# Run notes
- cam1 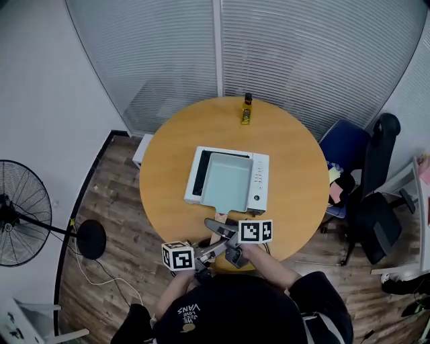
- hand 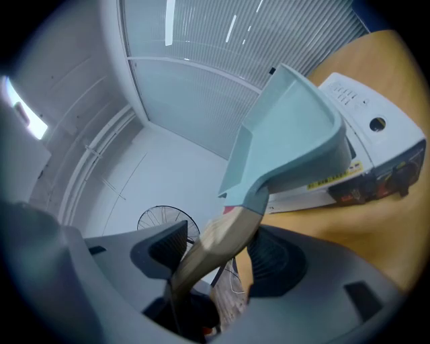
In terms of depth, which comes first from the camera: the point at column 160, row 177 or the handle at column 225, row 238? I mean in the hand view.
the handle at column 225, row 238
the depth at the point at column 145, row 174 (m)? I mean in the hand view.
1.48 m
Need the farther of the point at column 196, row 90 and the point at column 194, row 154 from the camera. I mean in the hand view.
the point at column 194, row 154
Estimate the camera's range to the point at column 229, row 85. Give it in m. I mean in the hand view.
0.65 m
